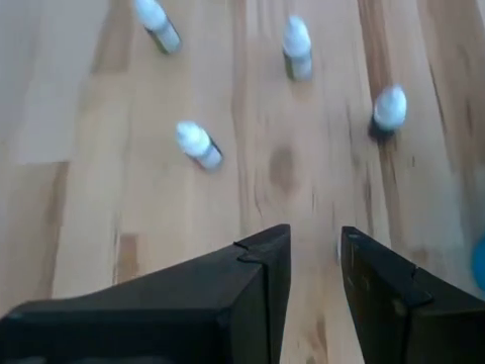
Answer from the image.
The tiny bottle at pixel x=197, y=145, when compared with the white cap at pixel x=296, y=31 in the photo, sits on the left.
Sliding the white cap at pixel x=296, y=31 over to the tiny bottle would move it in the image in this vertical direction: down.
